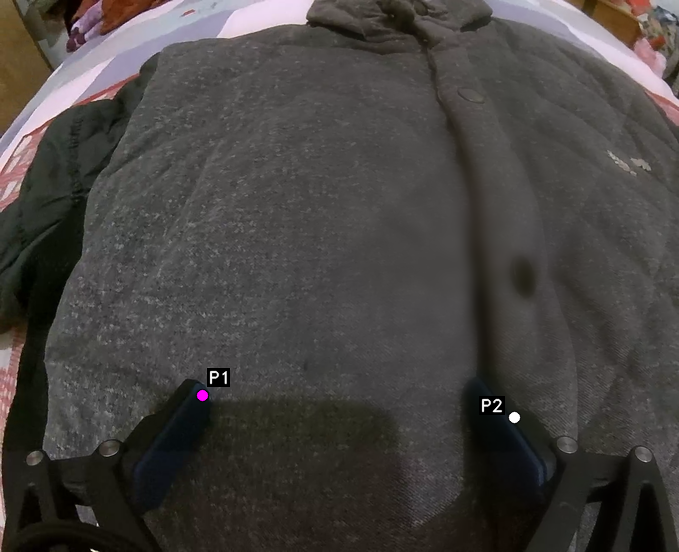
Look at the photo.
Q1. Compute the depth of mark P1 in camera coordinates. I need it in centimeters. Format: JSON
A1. {"result_cm": 7.9}

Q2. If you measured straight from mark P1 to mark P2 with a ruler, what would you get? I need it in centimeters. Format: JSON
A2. {"result_cm": 10.4}

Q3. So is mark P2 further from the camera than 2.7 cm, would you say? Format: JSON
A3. {"result": true}

